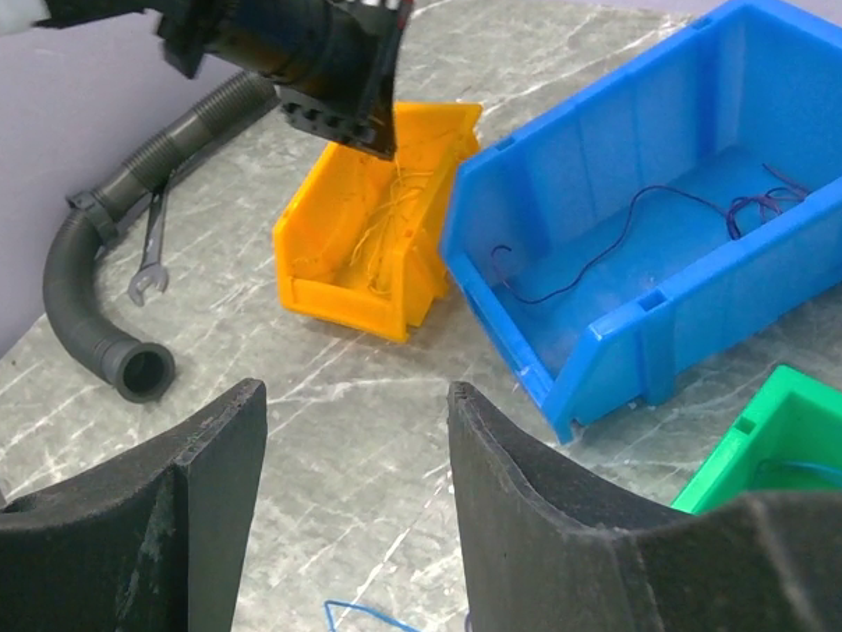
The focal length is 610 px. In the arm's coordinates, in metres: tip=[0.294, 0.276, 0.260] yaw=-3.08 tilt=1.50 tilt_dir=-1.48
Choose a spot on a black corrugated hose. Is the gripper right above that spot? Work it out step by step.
Black corrugated hose: at (130, 362)
Going straight down, the gripper lands at: (544, 592)
Gap right in the picture ≈ -0.307 m
Gap up in the picture ≈ 0.195 m
Picture right, in the arm's axes = (cos(yaw), sin(yaw)) = (cos(-3.08), sin(-3.08)) = (-0.998, -0.062)
Picture up, in the arm's axes = (-sin(yaw), cos(yaw)) = (0.062, -0.998)
Move = gap right * picture right + gap up * picture up = -0.307 * (-0.998, -0.062) + 0.195 * (0.062, -0.998) = (0.318, -0.176) m
Goal = tip + move = (0.294, 0.276) + (0.318, -0.176) = (0.612, 0.100) m
Length of the move = sqrt(0.318^2 + (-0.176)^2) = 0.363 m
Lined up (within 0.02 m)? 0.363 >= 0.02, so no
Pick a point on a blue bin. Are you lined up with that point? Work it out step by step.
Blue bin: at (763, 92)
Going straight down, the gripper lands at: (544, 592)
Gap right in the picture ≈ 0.192 m
Gap up in the picture ≈ 0.263 m
Picture right, in the arm's axes = (cos(yaw), sin(yaw)) = (cos(-3.08), sin(-3.08)) = (-0.998, -0.062)
Picture up, in the arm's axes = (-sin(yaw), cos(yaw)) = (0.062, -0.998)
Move = gap right * picture right + gap up * picture up = 0.192 * (-0.998, -0.062) + 0.263 * (0.062, -0.998) = (-0.175, -0.274) m
Goal = tip + move = (0.294, 0.276) + (-0.175, -0.274) = (0.119, 0.002) m
Length of the move = sqrt((-0.175)^2 + (-0.274)^2) = 0.325 m
Lined up (within 0.02 m)? 0.325 >= 0.02, so no
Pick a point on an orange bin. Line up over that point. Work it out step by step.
Orange bin: at (356, 235)
Going straight down, the gripper lands at: (544, 592)
Gap right in the picture ≈ -0.115 m
Gap up in the picture ≈ 0.298 m
Picture right, in the arm's axes = (cos(yaw), sin(yaw)) = (cos(-3.08), sin(-3.08)) = (-0.998, -0.062)
Picture up, in the arm's axes = (-sin(yaw), cos(yaw)) = (0.062, -0.998)
Move = gap right * picture right + gap up * picture up = -0.115 * (-0.998, -0.062) + 0.298 * (0.062, -0.998) = (0.133, -0.290) m
Goal = tip + move = (0.294, 0.276) + (0.133, -0.290) = (0.427, -0.014) m
Length of the move = sqrt(0.133^2 + (-0.290)^2) = 0.319 m
Already lined up (within 0.02 m)? 0.319 >= 0.02, so no
